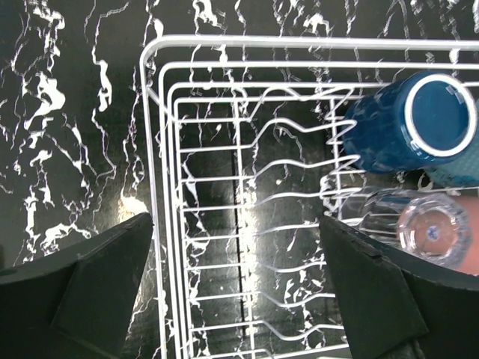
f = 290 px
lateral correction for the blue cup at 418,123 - right
